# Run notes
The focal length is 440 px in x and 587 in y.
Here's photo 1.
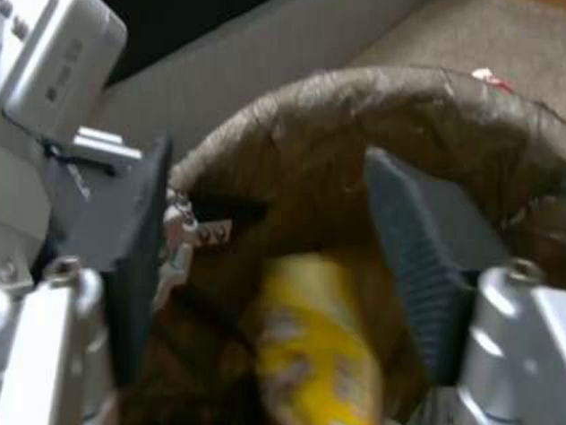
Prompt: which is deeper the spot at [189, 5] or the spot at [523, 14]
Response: spot at [523, 14]

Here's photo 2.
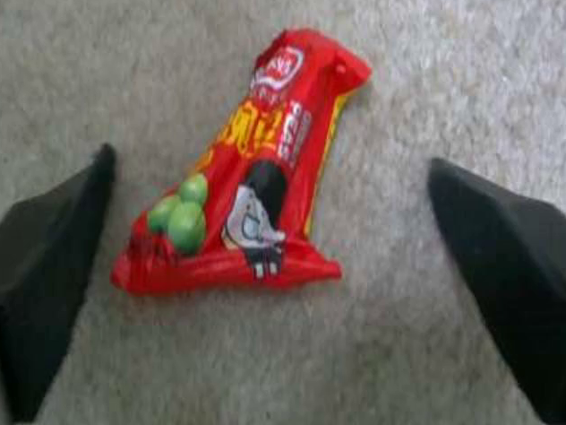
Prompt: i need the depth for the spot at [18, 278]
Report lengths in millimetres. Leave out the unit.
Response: 77

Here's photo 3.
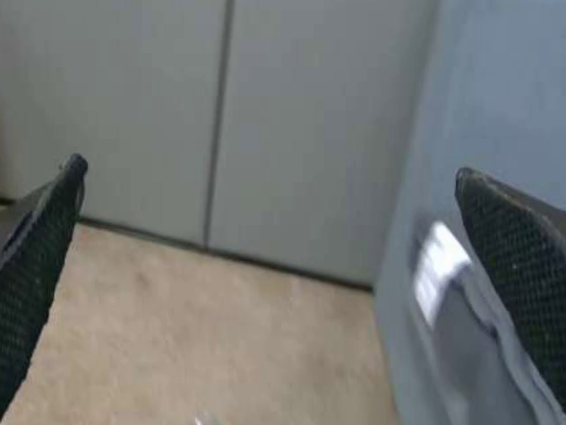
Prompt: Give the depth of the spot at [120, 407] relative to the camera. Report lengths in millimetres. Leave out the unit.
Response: 672

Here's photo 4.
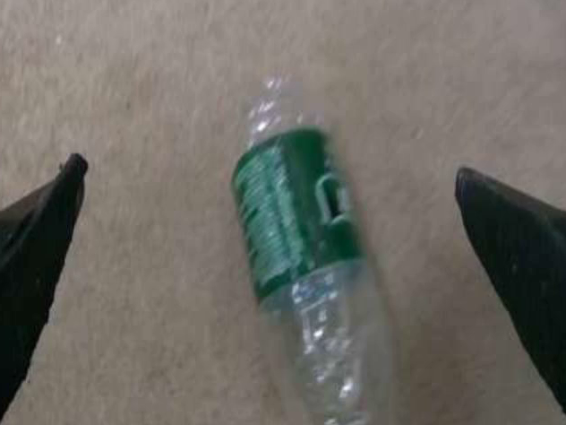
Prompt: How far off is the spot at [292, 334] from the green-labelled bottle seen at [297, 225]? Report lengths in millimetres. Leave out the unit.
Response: 36

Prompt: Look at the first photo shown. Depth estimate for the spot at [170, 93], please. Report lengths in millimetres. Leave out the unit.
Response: 806

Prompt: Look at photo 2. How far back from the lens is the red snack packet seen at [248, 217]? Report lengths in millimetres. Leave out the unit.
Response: 105

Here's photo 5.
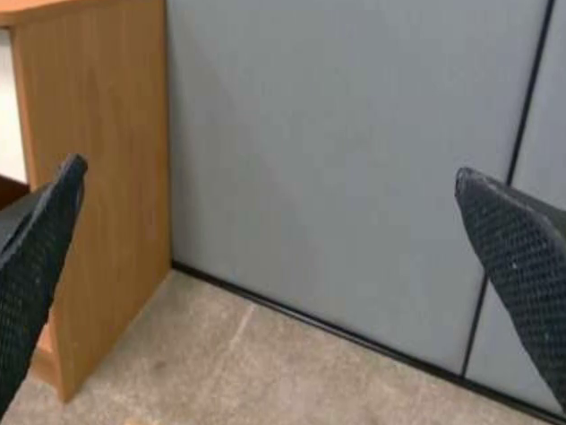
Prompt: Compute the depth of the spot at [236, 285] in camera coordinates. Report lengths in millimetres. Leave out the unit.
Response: 861

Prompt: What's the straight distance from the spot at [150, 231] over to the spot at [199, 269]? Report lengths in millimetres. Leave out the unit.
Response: 129

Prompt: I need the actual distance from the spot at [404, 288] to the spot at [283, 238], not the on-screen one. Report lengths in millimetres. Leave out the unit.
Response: 212

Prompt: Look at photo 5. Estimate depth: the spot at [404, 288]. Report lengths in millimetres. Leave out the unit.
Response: 730

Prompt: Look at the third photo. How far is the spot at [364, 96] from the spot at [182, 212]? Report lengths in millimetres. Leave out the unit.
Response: 453

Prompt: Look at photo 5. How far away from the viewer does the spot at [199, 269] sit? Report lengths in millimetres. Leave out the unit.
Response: 886

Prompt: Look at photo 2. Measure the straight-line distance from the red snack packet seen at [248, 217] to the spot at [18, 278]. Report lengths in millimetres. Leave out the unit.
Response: 50

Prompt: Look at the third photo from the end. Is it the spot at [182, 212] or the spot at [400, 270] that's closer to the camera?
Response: spot at [400, 270]

